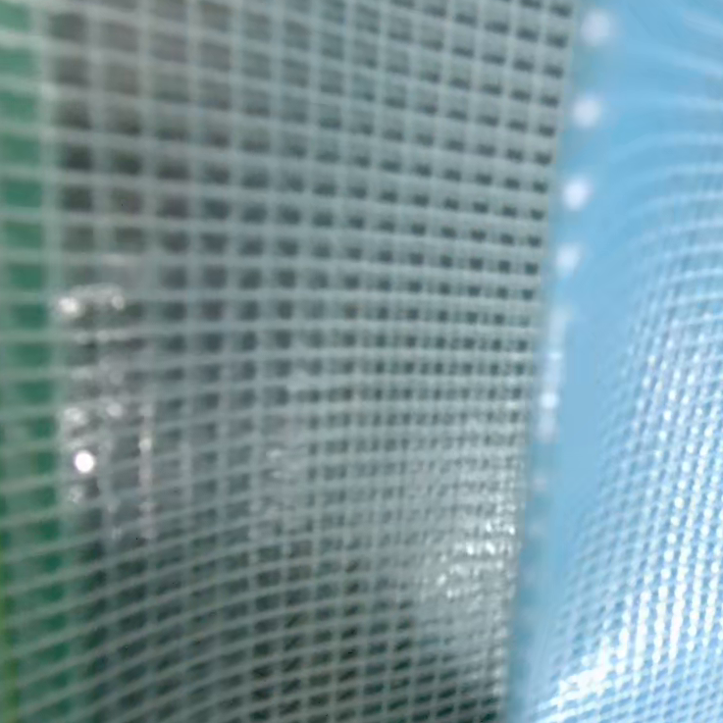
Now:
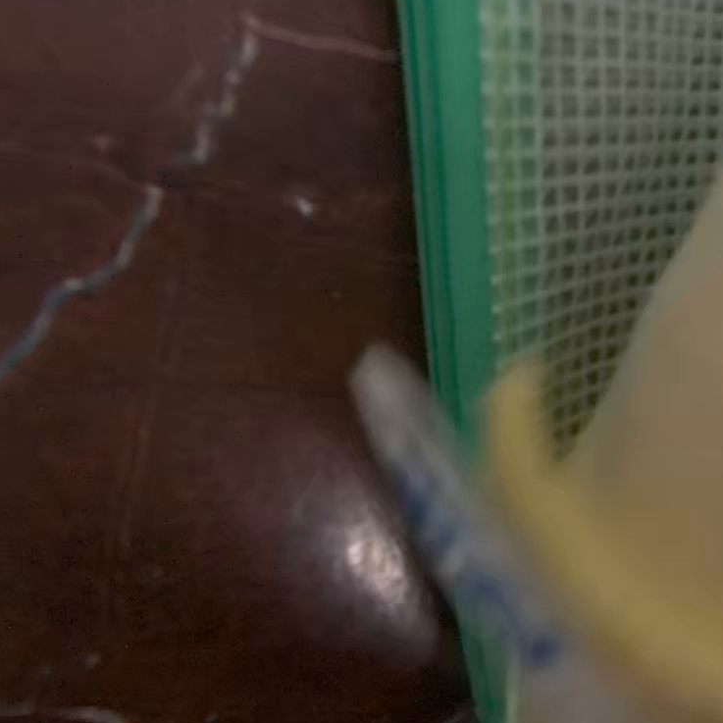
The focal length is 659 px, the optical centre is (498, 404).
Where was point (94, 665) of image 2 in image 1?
out of view
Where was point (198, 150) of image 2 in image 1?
out of view
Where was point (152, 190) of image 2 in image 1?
out of view
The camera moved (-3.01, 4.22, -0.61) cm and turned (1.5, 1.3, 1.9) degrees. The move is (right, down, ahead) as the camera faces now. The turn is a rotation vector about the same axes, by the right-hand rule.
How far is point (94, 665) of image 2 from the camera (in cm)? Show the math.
Match in image 1: out of view, so can't triangulate
Estimated depth ≈ 6.8 cm
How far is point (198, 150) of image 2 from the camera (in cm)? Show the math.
Match in image 1: out of view, so can't triangulate
Estimated depth ≈ 6.1 cm
